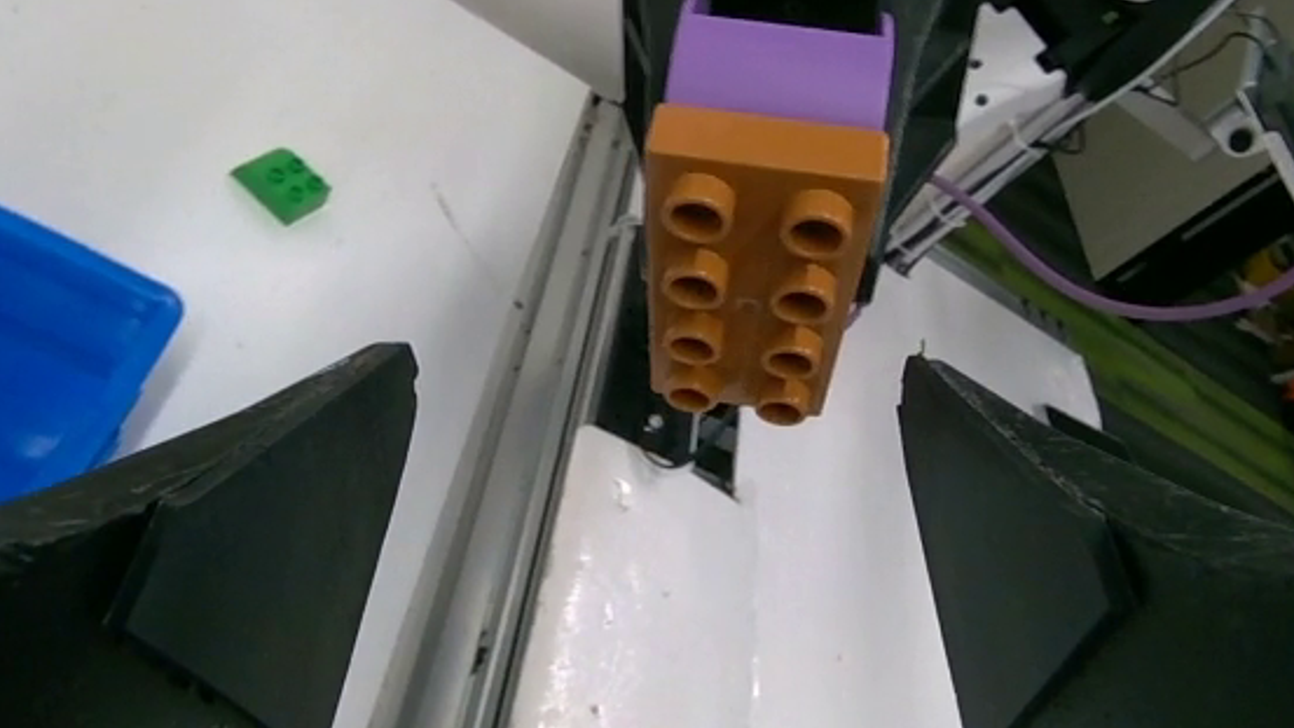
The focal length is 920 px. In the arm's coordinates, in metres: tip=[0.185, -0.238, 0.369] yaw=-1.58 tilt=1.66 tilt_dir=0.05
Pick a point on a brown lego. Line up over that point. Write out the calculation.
Brown lego: at (763, 204)
Going straight down, the gripper lands at: (650, 373)
Offset right in the image ≈ -0.005 m, ignoring height (the point only appears right of the landing spot because of the viewpoint)
Offset up in the image ≈ 0.001 m
Image right, in the arm's axes = (cos(yaw), sin(yaw)) = (cos(-1.58), sin(-1.58)) = (-0.009, -1.000)
Image up, in the arm's axes = (-sin(yaw), cos(yaw)) = (1.000, -0.009)
Move = offset right × image right + offset up × image up = -0.005 × (-0.009, -1.000) + 0.001 × (1.000, -0.009) = (0.001, 0.005) m
Goal = tip + move = (0.185, -0.238) + (0.001, 0.005) = (0.186, -0.233) m
Distance to move = √(0.001² + 0.005²) = 0.005 m
Lined up to begin with (within 0.02 m)? 0.005 < 0.02, so yes
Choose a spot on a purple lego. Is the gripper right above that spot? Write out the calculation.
Purple lego: at (824, 76)
Going straight down, the gripper lands at: (650, 373)
Offset right in the image ≈ -0.001 m
Offset up in the image ≈ 0.021 m
Image right, in the arm's axes = (cos(yaw), sin(yaw)) = (cos(-1.58), sin(-1.58)) = (-0.009, -1.000)
Image up, in the arm's axes = (-sin(yaw), cos(yaw)) = (1.000, -0.009)
Move = offset right × image right + offset up × image up = -0.001 × (-0.009, -1.000) + 0.021 × (1.000, -0.009) = (0.021, 0.001) m
Goal = tip + move = (0.185, -0.238) + (0.021, 0.001) = (0.206, -0.237) m
Distance to move = √(0.021² + 0.001²) = 0.021 m
Lined up (within 0.02 m)? 0.021 ≥ 0.02, so no
